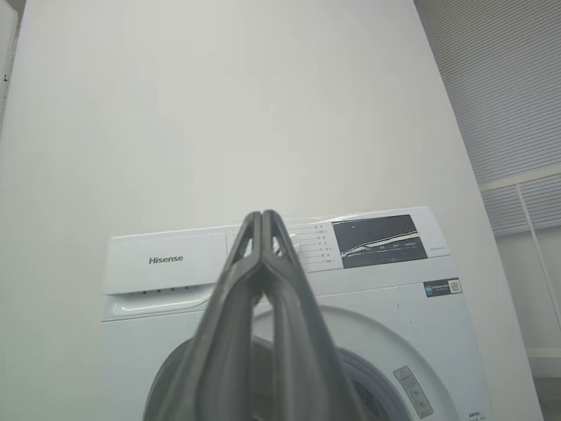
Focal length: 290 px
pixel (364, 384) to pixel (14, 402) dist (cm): 105.5
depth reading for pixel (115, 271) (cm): 45.5
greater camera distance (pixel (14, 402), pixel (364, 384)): pixel (14, 402)
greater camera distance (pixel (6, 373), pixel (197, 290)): pixel (6, 373)
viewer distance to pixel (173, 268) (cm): 47.4
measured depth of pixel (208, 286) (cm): 47.2
